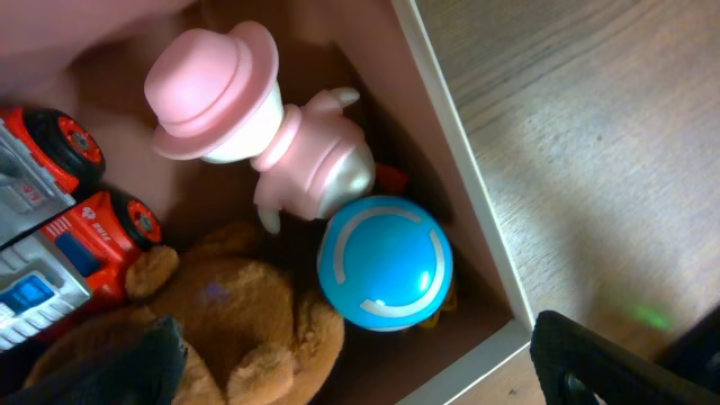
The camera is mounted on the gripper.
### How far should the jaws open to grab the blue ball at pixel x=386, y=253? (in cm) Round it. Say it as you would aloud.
five centimetres

